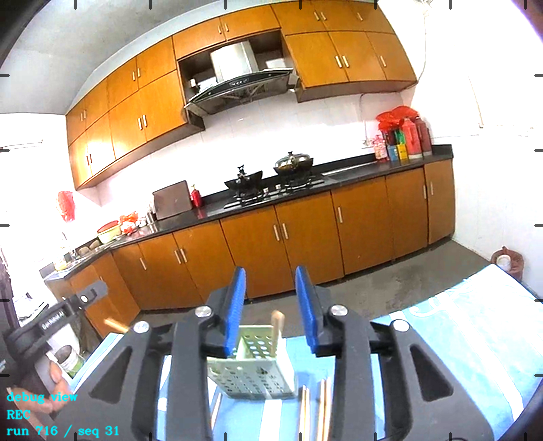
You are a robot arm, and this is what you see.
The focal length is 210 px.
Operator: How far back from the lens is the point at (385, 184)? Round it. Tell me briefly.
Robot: That's 125 cm.
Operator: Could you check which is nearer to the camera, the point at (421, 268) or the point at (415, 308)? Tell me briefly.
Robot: Closer: the point at (415, 308)
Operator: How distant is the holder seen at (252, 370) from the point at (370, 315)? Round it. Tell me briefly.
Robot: Around 112 cm, point to point.
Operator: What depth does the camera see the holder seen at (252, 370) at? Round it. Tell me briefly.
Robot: Approximately 22 cm.
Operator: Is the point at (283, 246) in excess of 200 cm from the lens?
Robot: No
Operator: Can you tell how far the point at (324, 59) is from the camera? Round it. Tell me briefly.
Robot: 120 cm, roughly.
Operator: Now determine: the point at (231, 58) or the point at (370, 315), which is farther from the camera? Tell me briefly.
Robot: I'd go with the point at (231, 58).
